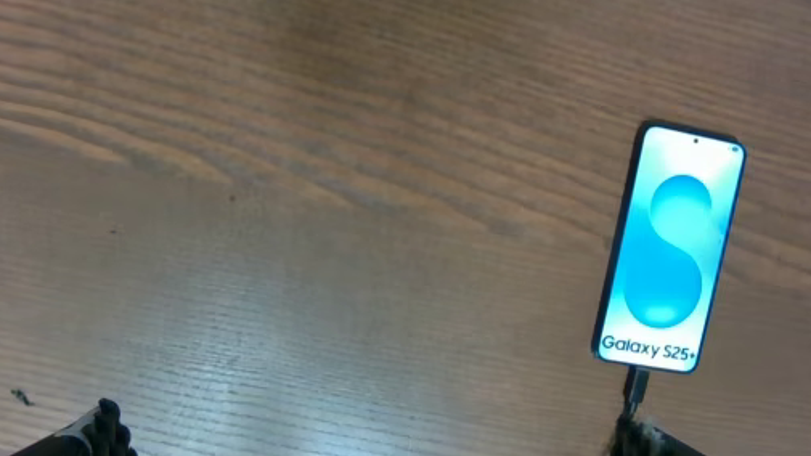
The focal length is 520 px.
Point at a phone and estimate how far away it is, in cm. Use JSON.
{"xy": [681, 191], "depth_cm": 33.7}
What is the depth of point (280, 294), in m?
0.321
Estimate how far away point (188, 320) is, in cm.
31.6
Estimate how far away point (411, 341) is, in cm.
33.4
